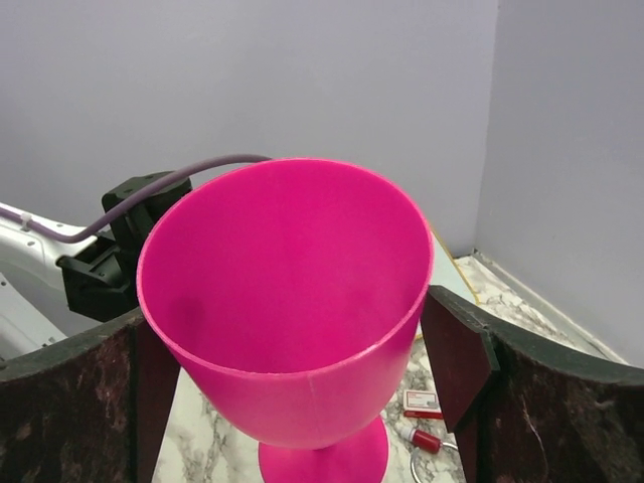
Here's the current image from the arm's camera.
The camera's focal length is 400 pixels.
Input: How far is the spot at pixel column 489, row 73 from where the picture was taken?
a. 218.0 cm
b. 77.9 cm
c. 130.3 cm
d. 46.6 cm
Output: b
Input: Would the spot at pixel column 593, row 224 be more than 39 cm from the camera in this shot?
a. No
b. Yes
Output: b
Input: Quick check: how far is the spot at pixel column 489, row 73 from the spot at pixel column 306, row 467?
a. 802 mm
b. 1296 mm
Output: a
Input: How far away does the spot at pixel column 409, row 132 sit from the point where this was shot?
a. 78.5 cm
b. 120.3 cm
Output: a
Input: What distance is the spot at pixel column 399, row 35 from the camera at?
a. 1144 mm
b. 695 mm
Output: b
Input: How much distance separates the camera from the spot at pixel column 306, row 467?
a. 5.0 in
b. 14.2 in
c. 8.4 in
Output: c
